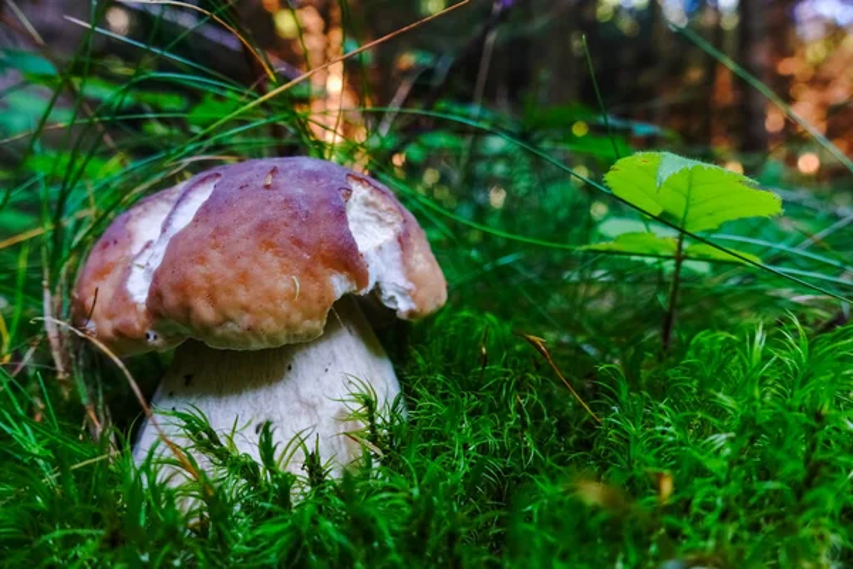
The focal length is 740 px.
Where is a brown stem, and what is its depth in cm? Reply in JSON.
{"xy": [673, 298], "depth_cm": 25.5}
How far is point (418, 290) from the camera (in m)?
0.237
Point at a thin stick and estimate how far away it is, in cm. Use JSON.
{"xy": [135, 393], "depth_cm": 21.0}
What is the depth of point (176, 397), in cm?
23.4
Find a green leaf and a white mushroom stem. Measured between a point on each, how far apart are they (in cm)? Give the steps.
Green leaf: at (688, 191), depth ≈ 21.8 cm
White mushroom stem: at (280, 391), depth ≈ 23.0 cm
Gap in the image plane ≈ 13.8 cm
Depth gap = 23.0 − 21.8 = 1.2 cm
Total distance = √(gap in the image plane² + depth gap²) = √(13.8² + 1.2²) = 13.9 cm
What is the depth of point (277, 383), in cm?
23.1
